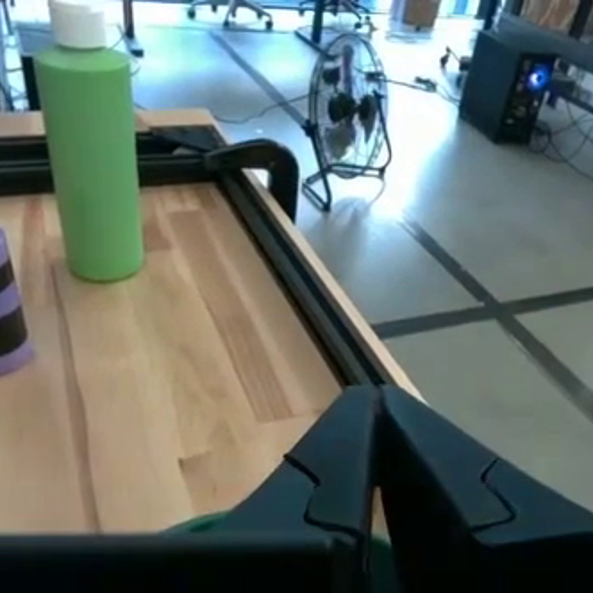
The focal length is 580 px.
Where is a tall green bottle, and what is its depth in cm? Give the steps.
Pixel: (97, 152)
Endpoints: (47, 146), (134, 134)
Apparent span = sqrt((134 - 47)^2 + (146 - 134)^2) = 88 px
Actual span ≈ 4.9 cm
Depth = focal length * actual span / apparent span = 580 * 4.9 / 88 = 32.3 cm
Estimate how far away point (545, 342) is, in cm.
183.0
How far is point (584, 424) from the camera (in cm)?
156.1
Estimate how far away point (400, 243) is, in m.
2.196
